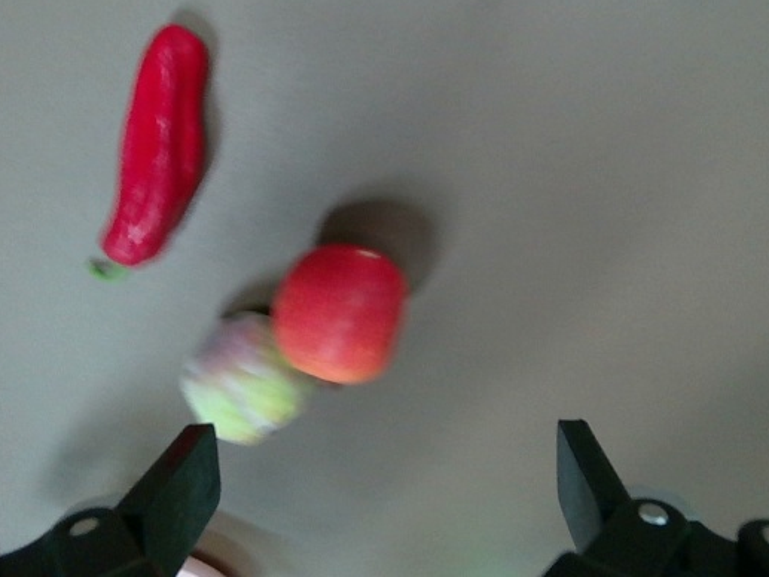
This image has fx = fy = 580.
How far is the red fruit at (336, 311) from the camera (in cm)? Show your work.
Real size ≈ 7.4 cm
Opposite edges: (322, 378), (351, 246)
Apparent size = sqrt((351 - 322)^2 + (378 - 246)^2) = 135 px
Depth = focal length * real size / apparent size = 580 * 7.4 / 135 = 31.8 cm
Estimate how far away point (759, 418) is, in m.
0.429
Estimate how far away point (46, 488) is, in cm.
46.4
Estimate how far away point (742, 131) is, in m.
0.310
